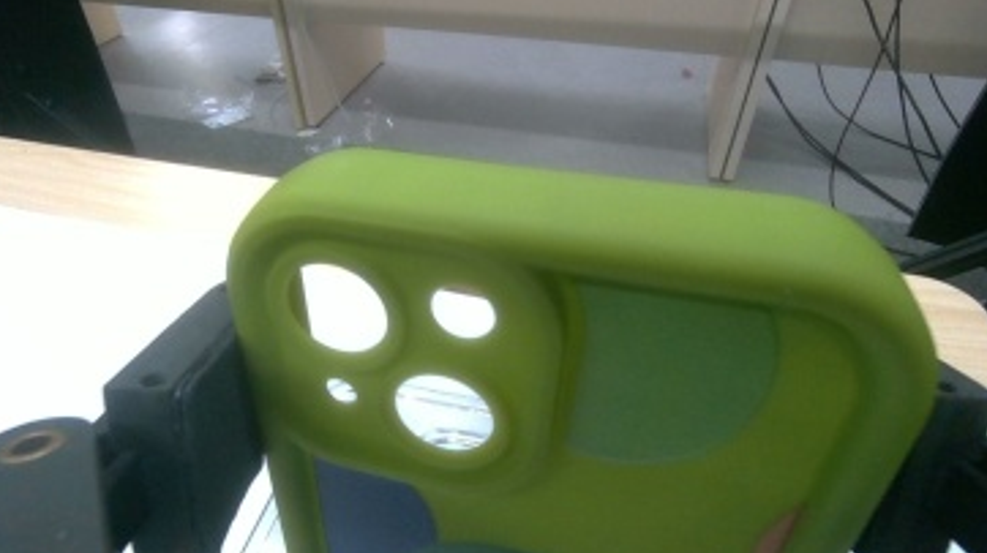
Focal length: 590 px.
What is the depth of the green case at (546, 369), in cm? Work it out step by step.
True size: about 8.0 cm
Endpoints: (252, 369), (933, 369)
Size in the image = 933 - 252 = 681 px
Depth = focal length * true size / size in the image = 590 * 8.0 / 681 = 6.9 cm
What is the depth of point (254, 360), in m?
0.08
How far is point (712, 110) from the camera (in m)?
1.65
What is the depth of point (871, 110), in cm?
162.3
